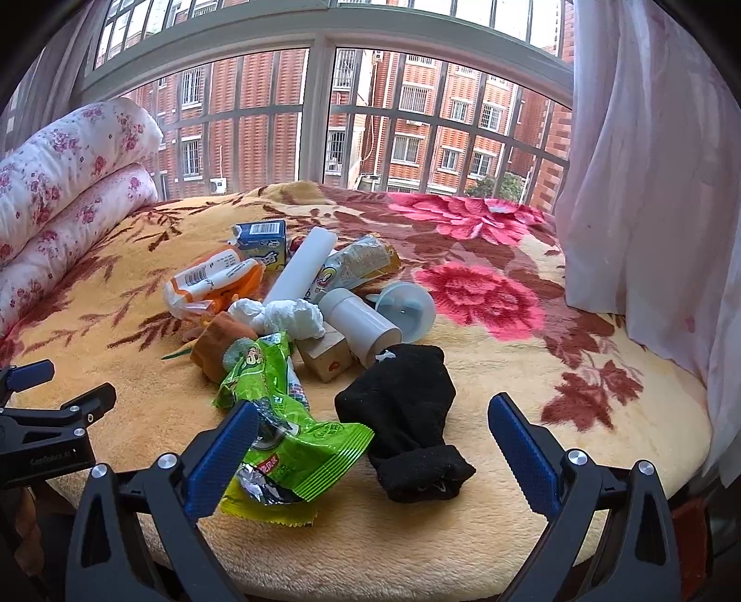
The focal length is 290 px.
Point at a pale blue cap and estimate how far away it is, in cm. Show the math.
Location: (407, 308)
Endpoints: (388, 285), (427, 332)
Span in pixels = √((427 - 388)² + (332 - 285)²) = 61 px
Real span ≈ 6.3 cm
Distance from the camera = focal length · real span / span in pixels = 290 · 6.3 / 61 = 30.0 cm
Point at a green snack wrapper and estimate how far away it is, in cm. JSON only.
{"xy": [297, 440], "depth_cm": 12.4}
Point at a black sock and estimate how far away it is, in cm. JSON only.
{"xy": [407, 426], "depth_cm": 16.3}
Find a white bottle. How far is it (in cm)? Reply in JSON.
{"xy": [359, 322], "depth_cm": 25.0}
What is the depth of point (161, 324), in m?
0.259
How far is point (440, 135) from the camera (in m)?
0.634
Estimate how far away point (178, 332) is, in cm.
25.6
